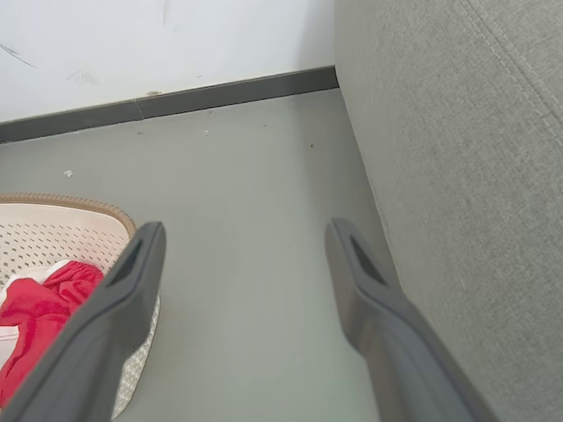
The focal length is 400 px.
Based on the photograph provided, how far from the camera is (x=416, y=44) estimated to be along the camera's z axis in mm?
297

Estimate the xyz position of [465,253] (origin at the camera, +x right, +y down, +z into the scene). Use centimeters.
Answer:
(10.4, 2.4, 24.8)

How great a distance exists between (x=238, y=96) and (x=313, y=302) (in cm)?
39.2

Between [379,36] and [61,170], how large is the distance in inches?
22.41

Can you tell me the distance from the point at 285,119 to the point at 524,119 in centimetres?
50.4

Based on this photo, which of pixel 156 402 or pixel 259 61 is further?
pixel 259 61

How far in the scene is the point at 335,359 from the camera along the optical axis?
0.467 meters

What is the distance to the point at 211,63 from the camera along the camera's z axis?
653mm

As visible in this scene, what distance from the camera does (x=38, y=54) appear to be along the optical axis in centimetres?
59.4

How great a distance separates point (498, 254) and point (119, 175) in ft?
1.906

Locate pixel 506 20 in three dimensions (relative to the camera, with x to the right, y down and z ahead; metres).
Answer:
(0.122, -0.104, 0.237)

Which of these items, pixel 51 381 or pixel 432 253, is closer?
pixel 51 381

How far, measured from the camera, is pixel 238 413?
437mm

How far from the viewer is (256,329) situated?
0.490m

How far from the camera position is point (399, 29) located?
0.320 metres

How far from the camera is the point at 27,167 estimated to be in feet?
2.233

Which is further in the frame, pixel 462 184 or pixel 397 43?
pixel 397 43
